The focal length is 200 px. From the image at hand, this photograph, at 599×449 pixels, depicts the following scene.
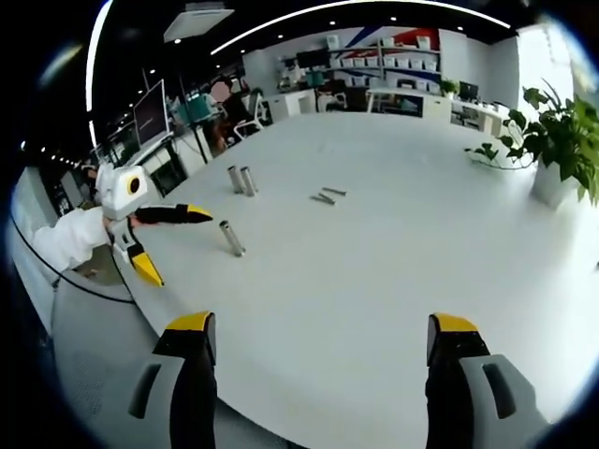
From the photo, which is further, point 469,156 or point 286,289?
point 469,156

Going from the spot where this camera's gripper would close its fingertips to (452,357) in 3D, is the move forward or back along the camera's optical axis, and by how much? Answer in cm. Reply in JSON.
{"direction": "back", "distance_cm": 7.3}

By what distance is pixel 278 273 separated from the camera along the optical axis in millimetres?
256

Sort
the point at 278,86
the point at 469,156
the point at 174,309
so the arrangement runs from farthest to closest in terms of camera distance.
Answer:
1. the point at 278,86
2. the point at 469,156
3. the point at 174,309

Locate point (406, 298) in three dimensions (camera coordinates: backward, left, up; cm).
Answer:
(-20.1, -11.0, -8.1)

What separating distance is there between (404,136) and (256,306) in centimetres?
67.4

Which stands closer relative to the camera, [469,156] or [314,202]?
[314,202]

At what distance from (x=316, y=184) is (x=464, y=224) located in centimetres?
29.8

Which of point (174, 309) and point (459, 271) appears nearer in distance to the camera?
point (459, 271)

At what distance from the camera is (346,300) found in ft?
0.704

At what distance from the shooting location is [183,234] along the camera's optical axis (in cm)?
35.7

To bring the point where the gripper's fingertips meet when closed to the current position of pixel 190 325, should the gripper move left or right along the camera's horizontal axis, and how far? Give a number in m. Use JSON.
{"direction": "left", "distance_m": 0.062}

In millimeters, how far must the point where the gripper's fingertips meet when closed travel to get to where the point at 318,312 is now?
89

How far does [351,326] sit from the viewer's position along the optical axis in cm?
19.0

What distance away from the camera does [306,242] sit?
0.290 meters

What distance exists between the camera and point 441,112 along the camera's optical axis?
6.402 ft

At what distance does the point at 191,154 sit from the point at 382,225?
7.356ft

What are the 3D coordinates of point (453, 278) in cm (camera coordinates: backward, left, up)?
(-20.3, -18.3, -6.4)

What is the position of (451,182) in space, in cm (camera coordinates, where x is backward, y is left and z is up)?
(-35.0, -30.9, 10.1)

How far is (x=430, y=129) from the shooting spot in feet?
2.117

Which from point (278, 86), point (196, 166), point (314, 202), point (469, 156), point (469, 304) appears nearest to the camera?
point (469, 304)

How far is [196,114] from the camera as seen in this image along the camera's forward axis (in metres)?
1.447

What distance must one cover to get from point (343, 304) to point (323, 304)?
23 mm

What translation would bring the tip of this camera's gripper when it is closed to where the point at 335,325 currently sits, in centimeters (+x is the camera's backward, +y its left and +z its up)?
(-6.9, -2.2, -4.2)

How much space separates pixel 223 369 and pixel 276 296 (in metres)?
0.114

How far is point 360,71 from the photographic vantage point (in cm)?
390.2

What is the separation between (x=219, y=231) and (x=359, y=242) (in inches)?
9.78
